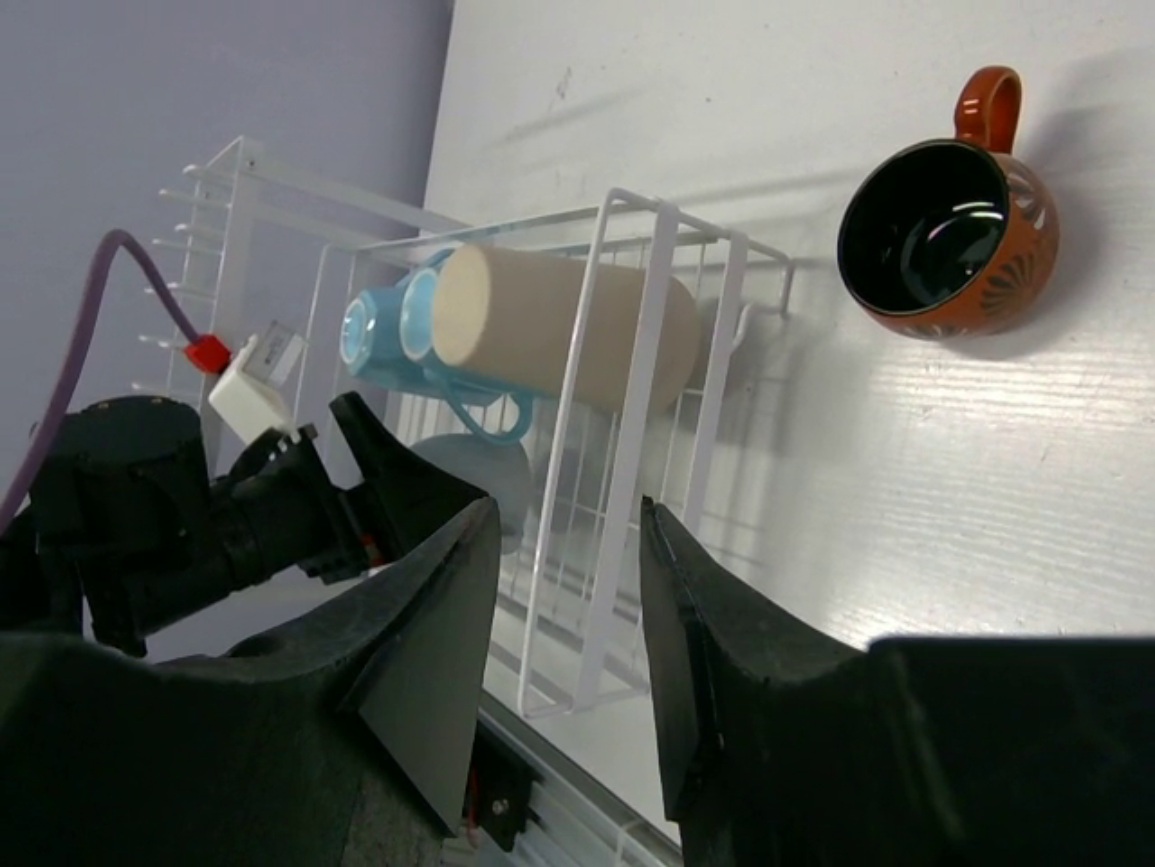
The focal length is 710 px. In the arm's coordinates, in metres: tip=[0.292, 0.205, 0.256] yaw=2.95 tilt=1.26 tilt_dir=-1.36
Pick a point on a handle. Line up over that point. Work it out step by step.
Handle: pixel (988, 103)
Where the gripper would land: (1032, 543)
Offset right in the image ≈ 0.024 m, after correcting for the viewing angle (in raw pixels, the point is left of the landing spot)
Offset up in the image ≈ 0.170 m
Image right, in the arm's axes = (cos(yaw), sin(yaw)) = (cos(2.95), sin(2.95)) = (-0.982, 0.190)
Image up, in the arm's axes = (-sin(yaw), cos(yaw)) = (-0.190, -0.982)
Move = offset right × image right + offset up × image up = 0.024 × (-0.982, 0.190) + 0.170 × (-0.190, -0.982) = (-0.056, -0.162) m
Target = tip + move = (0.292, 0.205) + (-0.056, -0.162) = (0.236, 0.043) m
Distance to move = √((-0.056)² + (-0.162)²) = 0.171 m
Already lined up (within 0.02 m)? 0.171 ≥ 0.02, so no
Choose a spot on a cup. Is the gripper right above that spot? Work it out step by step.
Cup: pixel (948, 235)
Where the gripper would land: (1032, 543)
Offset right in the image ≈ -0.012 m
Offset up in the image ≈ 0.138 m
Image right, in the arm's axes = (cos(yaw), sin(yaw)) = (cos(2.95), sin(2.95)) = (-0.982, 0.190)
Image up, in the arm's axes = (-sin(yaw), cos(yaw)) = (-0.190, -0.982)
Move = offset right × image right + offset up × image up = -0.012 × (-0.982, 0.190) + 0.138 × (-0.190, -0.982) = (-0.014, -0.138) m
Target = tip + move = (0.292, 0.205) + (-0.014, -0.138) = (0.278, 0.067) m
Distance to move = √((-0.014)² + (-0.138)²) = 0.139 m
Lined up (within 0.02 m)? 0.139 ≥ 0.02, so no
